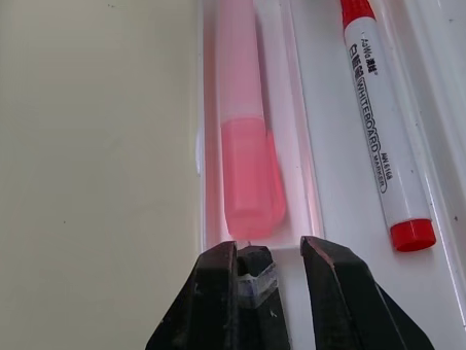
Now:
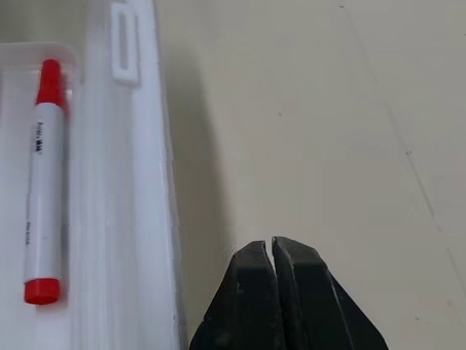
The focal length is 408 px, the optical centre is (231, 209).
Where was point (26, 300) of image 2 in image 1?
[396, 247]
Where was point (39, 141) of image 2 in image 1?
[371, 60]
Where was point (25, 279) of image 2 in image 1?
[390, 222]
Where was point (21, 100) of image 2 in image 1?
[331, 16]
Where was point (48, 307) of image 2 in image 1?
[419, 255]
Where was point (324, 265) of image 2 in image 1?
on the gripper
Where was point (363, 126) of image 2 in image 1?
out of view
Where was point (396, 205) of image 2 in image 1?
out of view
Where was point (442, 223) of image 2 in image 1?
out of view
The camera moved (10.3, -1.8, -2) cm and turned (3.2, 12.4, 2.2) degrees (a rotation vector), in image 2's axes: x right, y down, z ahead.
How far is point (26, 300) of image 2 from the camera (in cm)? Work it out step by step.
Same point in image 1: (396, 247)
Lens distortion: small
Corrected for the turn = (396, 247) rotated by (-3.2, -12.4, -2.2) degrees = (302, 263)
Shift in x = 302 − 26 = 276 px
Pixels from centre = 302 − 231 = 71 px
Depth = (focal length × move right − pixels from centre × move ahead) ÷ shift = (408 × 10.3 − 71 × (-2)) ÷ 276 = (4202.4 − (-142)) ÷ 276 = 4344.4 ÷ 276 = 15.7 cm
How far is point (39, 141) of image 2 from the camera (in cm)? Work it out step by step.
Same point in image 1: (371, 60)
Lens distortion: small
Corrected for the turn = (371, 60) rotated by (-3.2, -12.4, -2.2) degrees = (271, 88)
Shift in x = 271 − 39 = 232 px
Pixels from centre = 271 − 231 = 40 px
Depth = (focal length × move right − pixels from centre × move ahead) ÷ shift = (408 × 10.3 − 40 × (-2)) ÷ 232 = (4202.4 − (-80)) ÷ 232 = 4282.4 ÷ 232 = 18.5 cm
